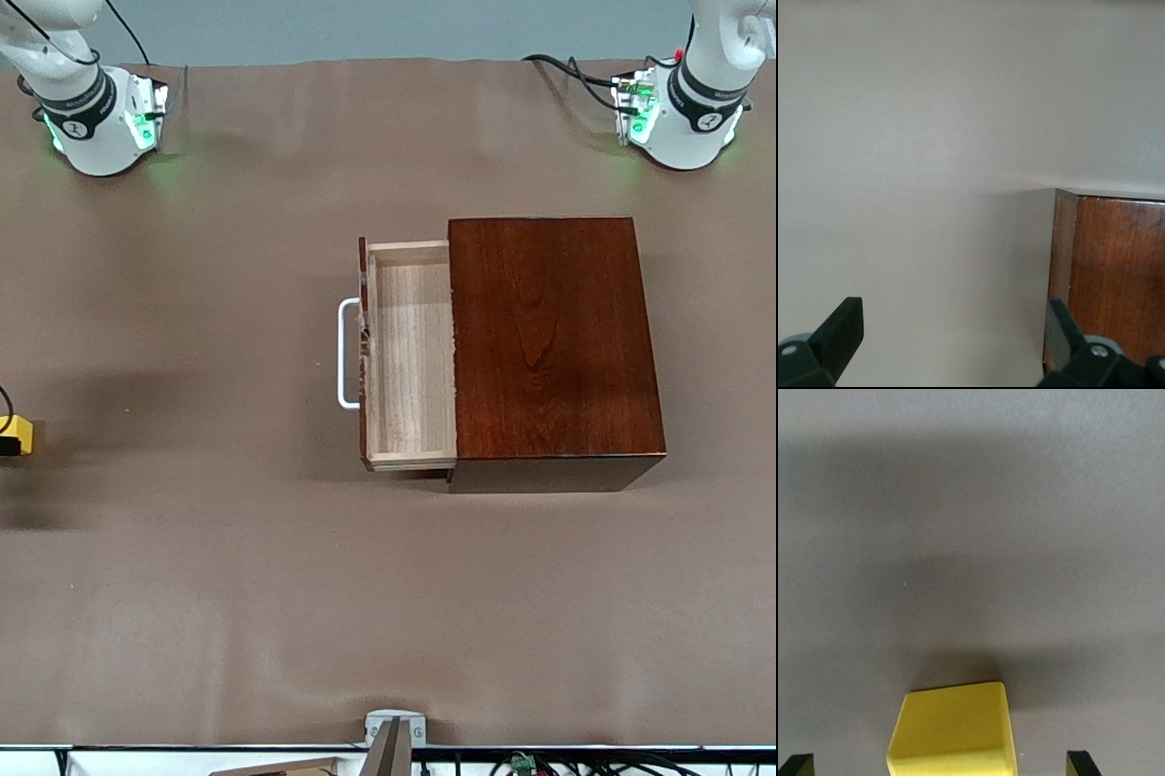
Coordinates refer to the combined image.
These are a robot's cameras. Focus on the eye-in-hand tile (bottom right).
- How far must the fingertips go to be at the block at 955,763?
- 0.6 centimeters
